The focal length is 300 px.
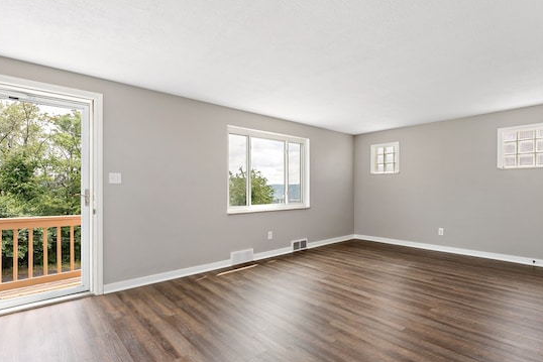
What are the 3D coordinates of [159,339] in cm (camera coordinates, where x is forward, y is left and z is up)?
(226, 86, -123)

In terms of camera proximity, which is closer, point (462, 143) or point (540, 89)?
point (540, 89)

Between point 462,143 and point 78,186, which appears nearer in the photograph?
point 78,186

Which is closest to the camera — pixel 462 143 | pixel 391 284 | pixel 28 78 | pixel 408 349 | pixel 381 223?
pixel 408 349

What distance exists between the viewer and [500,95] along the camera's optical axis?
3.80m

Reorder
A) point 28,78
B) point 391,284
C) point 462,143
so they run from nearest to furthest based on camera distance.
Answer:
1. point 28,78
2. point 391,284
3. point 462,143

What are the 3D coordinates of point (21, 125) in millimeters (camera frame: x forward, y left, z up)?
(3256, 2673, 588)

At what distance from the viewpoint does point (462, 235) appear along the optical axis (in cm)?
498

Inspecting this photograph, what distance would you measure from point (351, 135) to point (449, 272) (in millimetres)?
3605

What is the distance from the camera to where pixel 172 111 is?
153 inches

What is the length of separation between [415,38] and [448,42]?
304mm

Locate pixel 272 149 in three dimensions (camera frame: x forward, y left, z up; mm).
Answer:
(5300, -13, 547)

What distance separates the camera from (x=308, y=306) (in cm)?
289

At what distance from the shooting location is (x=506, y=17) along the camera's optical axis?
2088 mm

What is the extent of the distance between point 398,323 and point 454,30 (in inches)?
94.3

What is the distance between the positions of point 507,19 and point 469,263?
3.55m

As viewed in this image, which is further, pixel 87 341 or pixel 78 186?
pixel 78 186

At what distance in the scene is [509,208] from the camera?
14.8 ft

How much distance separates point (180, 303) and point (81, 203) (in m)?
1.60

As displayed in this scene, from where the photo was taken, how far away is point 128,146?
3.52 meters

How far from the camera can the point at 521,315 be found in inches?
103

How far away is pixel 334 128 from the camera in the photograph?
600cm

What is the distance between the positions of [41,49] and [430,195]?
5.81m
